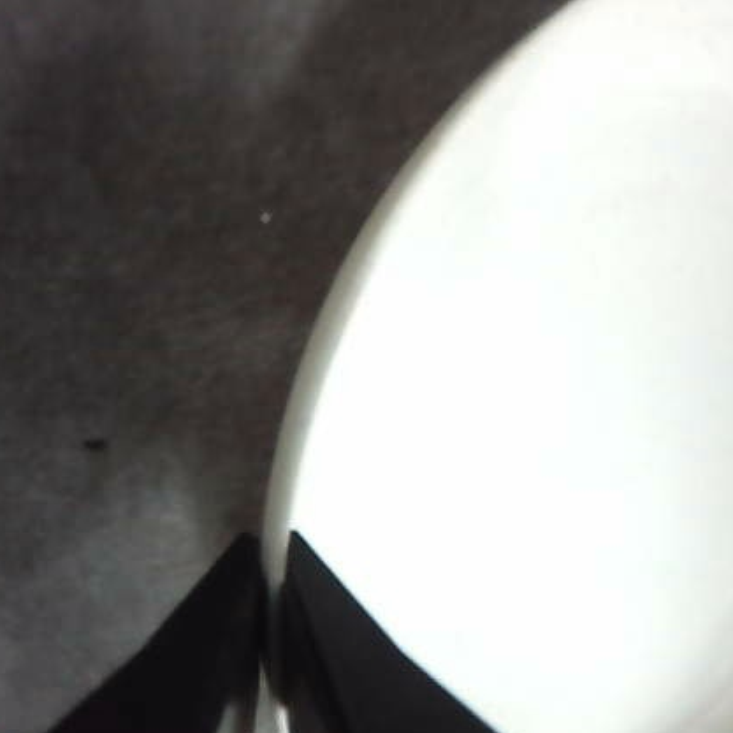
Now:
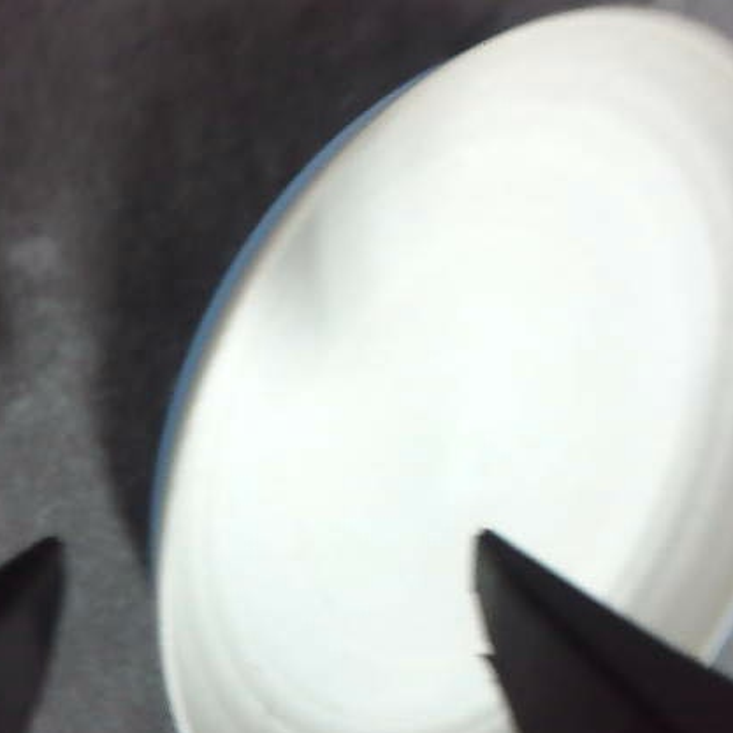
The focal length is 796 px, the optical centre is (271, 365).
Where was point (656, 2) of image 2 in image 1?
out of view
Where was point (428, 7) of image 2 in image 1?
out of view
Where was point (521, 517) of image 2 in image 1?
out of view
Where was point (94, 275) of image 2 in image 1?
out of view
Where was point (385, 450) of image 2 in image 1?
out of view
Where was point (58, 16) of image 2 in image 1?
out of view
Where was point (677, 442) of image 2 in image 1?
out of view
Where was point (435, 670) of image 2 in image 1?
out of view
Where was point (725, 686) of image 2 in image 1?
on the gripper
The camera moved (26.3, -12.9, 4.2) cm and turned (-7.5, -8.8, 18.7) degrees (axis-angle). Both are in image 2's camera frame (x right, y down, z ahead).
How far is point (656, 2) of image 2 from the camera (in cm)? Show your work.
In image 1: out of view, so can't triangulate
Estimated depth ≈ 20.0 cm
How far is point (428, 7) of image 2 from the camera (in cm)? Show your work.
In image 1: out of view, so can't triangulate
Estimated depth ≈ 17.5 cm
